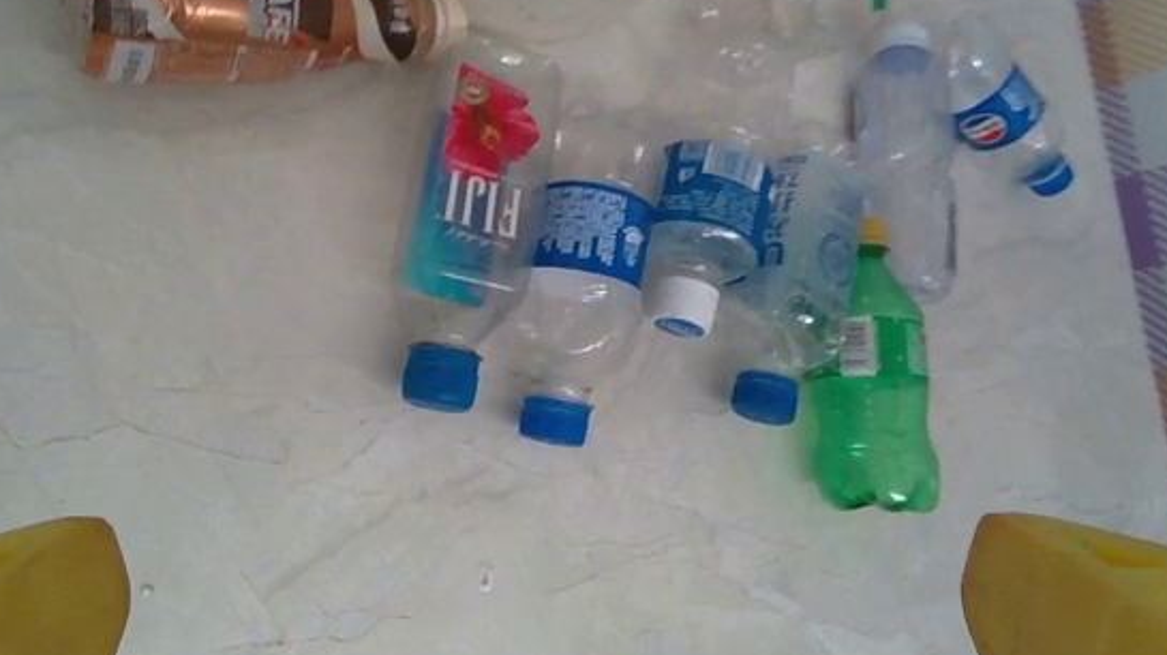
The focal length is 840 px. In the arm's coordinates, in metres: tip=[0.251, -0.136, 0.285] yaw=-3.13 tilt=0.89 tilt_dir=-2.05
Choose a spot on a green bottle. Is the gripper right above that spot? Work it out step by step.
Green bottle: pixel (874, 450)
Going straight down, the gripper lands at: (184, 523)
Gap right in the picture ≈ 0.318 m
Gap up in the picture ≈ 0.030 m
Picture right, in the arm's axes = (cos(yaw), sin(yaw)) = (cos(-3.13), sin(-3.13)) = (-1.000, -0.012)
Picture up, in the arm's axes = (-sin(yaw), cos(yaw)) = (0.012, -1.000)
Move = gap right × picture right + gap up × picture up = 0.318 × (-1.000, -0.012) + 0.030 × (0.012, -1.000) = (-0.318, -0.034) m
Target = tip + move = (0.251, -0.136) + (-0.318, -0.034) = (-0.067, -0.170) m
Distance to move = √((-0.318)² + (-0.034)²) = 0.320 m
Lined up (within 0.02 m)? 0.320 ≥ 0.02, so no
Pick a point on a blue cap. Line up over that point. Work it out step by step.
Blue cap: pixel (442, 371)
Going straight down, the gripper lands at: (184, 523)
Gap right in the picture ≈ 0.085 m
Gap up in the picture ≈ 0.057 m
Picture right, in the arm's axes = (cos(yaw), sin(yaw)) = (cos(-3.13), sin(-3.13)) = (-1.000, -0.012)
Picture up, in the arm's axes = (-sin(yaw), cos(yaw)) = (0.012, -1.000)
Move = gap right × picture right + gap up × picture up = 0.085 × (-1.000, -0.012) + 0.057 × (0.012, -1.000) = (-0.084, -0.058) m
Target = tip + move = (0.251, -0.136) + (-0.084, -0.058) = (0.167, -0.194) m
Distance to move = √((-0.084)² + (-0.058)²) = 0.102 m
Lined up to begin with (within 0.02 m)? 0.102 ≥ 0.02, so no
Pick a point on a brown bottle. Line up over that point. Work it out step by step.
Brown bottle: pixel (165, 1)
Going straight down, the gripper lands at: (184, 523)
Gap right in the picture ≈ -0.035 m
Gap up in the picture ≈ 0.177 m
Picture right, in the arm's axes = (cos(yaw), sin(yaw)) = (cos(-3.13), sin(-3.13)) = (-1.000, -0.012)
Picture up, in the arm's axes = (-sin(yaw), cos(yaw)) = (0.012, -1.000)
Move = gap right × picture right + gap up × picture up = -0.035 × (-1.000, -0.012) + 0.177 × (0.012, -1.000) = (0.037, -0.177) m
Target = tip + move = (0.251, -0.136) + (0.037, -0.177) = (0.288, -0.313) m
Distance to move = √(0.037² + (-0.177)²) = 0.181 m
Lined up to begin with (within 0.02 m)? 0.181 ≥ 0.02, so no
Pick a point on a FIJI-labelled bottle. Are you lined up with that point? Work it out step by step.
FIJI-labelled bottle: pixel (470, 236)
Going straight down, the gripper lands at: (184, 523)
Gap right in the picture ≈ 0.088 m
Gap up in the picture ≈ 0.109 m
Picture right, in the arm's axes = (cos(yaw), sin(yaw)) = (cos(-3.13), sin(-3.13)) = (-1.000, -0.012)
Picture up, in the arm's axes = (-sin(yaw), cos(yaw)) = (0.012, -1.000)
Move = gap right × picture right + gap up × picture up = 0.088 × (-1.000, -0.012) + 0.109 × (0.012, -1.000) = (-0.087, -0.110) m
Target = tip + move = (0.251, -0.136) + (-0.087, -0.110) = (0.164, -0.246) m
Distance to move = √((-0.087)² + (-0.110)²) = 0.140 m
Lined up (within 0.02 m)? 0.140 ≥ 0.02, so no
